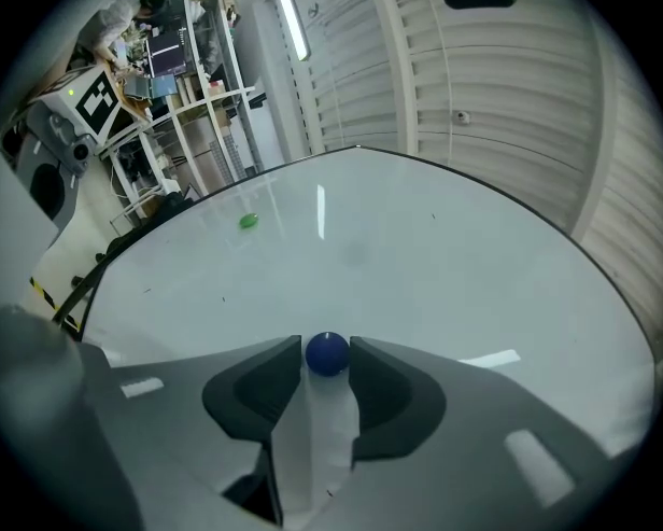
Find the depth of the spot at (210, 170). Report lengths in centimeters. around 238.0 cm
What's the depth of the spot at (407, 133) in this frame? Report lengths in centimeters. around 113.6 cm
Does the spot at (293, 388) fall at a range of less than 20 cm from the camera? yes
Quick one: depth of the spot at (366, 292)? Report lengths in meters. around 0.137 m
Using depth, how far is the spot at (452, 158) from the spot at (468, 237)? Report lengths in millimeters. around 1583 mm
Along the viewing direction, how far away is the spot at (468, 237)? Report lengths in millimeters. around 175 mm
